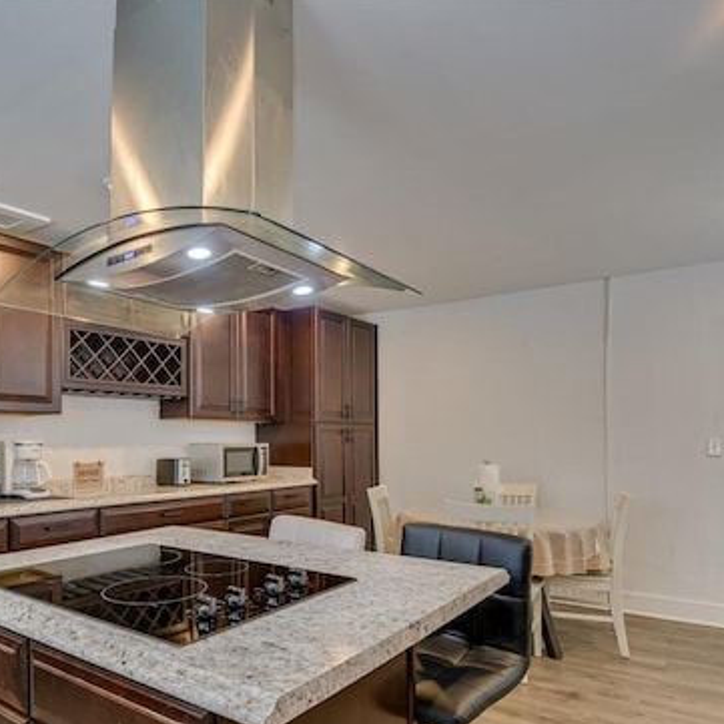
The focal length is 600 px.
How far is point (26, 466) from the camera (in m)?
3.205
